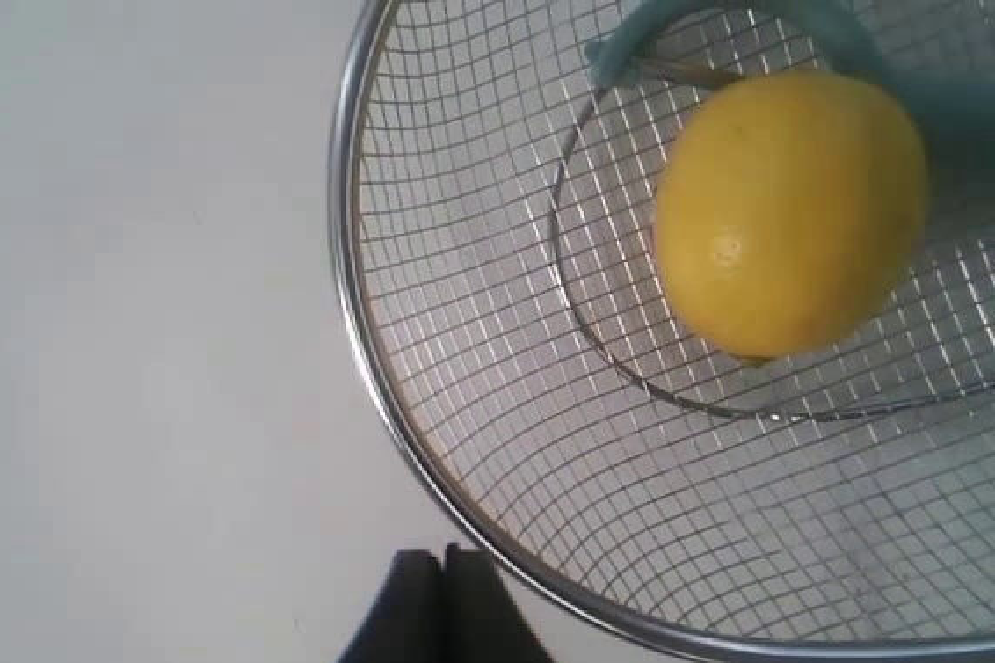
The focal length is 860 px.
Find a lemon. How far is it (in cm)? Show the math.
Pixel: (793, 194)
Edges: (791, 72), (791, 354)
Span in the image = 354 - 72 = 282 px
True span: about 5.9 cm
Distance = focal length * true span / span in the image = 860 * 5.9 / 282 = 18.0 cm
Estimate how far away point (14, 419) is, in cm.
25.1
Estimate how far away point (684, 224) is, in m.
0.188
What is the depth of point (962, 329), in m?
0.230
